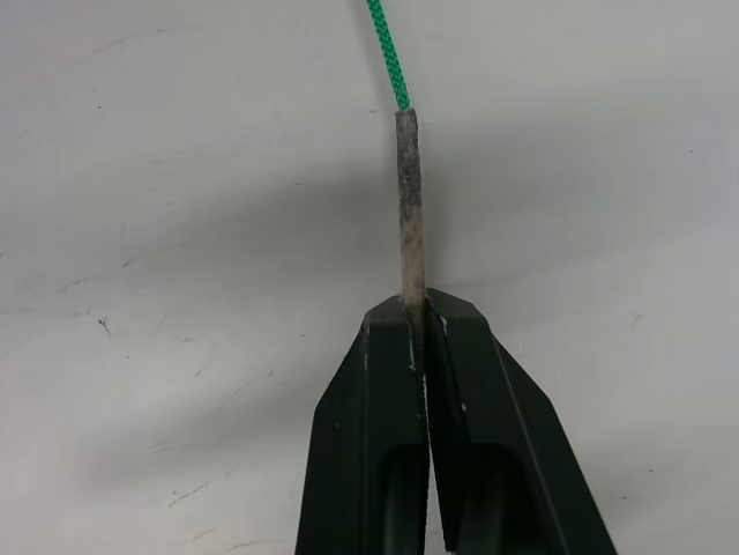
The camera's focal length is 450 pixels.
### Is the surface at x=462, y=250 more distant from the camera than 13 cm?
no

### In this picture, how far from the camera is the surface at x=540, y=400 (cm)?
7 cm

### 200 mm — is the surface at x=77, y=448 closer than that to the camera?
yes

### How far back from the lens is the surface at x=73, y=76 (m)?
0.09 m

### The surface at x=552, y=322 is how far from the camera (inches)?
4 in

